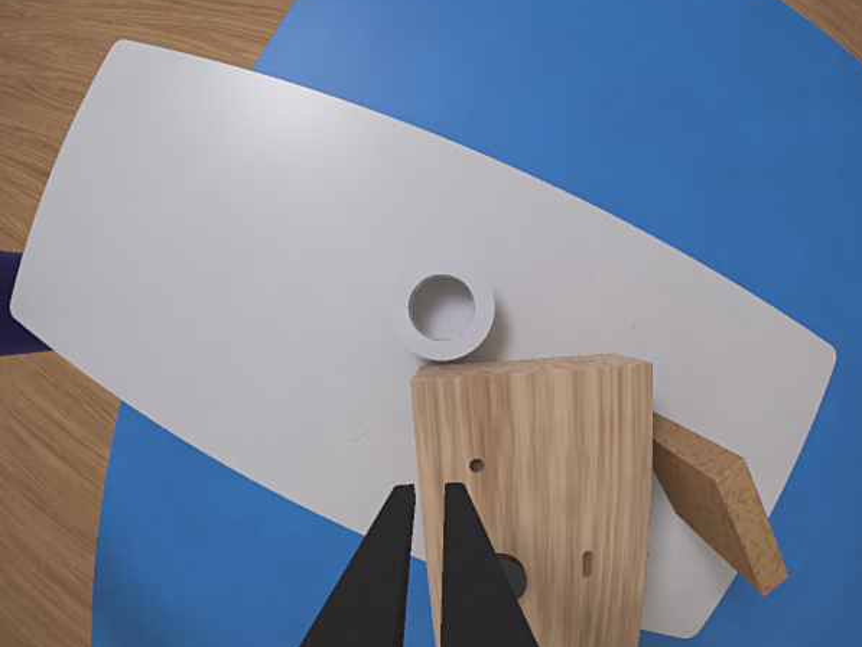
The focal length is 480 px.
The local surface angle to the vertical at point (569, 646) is 90°.
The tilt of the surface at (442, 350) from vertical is 90°.
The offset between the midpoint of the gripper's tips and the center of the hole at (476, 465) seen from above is 2.3 centimeters.
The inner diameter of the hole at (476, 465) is 0.6 centimeters.
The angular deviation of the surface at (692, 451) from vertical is 0°.
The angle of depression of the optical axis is 86°.
